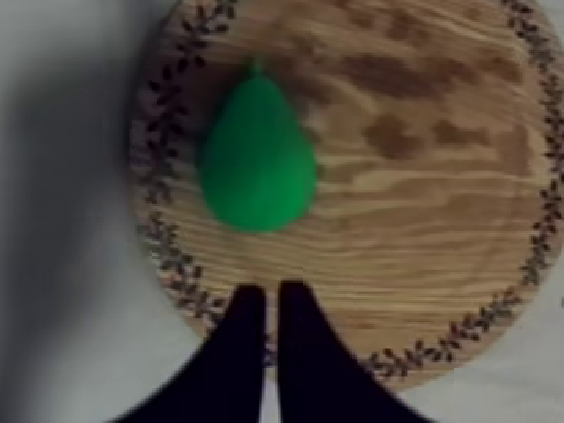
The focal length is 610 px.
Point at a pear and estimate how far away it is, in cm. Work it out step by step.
Pixel: (258, 161)
Edges: (222, 106), (286, 225)
Size in pixels = √((286 - 222)² + (225 - 106)²) = 135 px
Real size ≈ 7.0 cm
Depth = focal length · real size / size in pixels = 610 · 7.0 / 135 = 31.6 cm
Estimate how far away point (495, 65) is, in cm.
38.4
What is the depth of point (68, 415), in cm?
34.3
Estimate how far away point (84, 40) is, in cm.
32.1
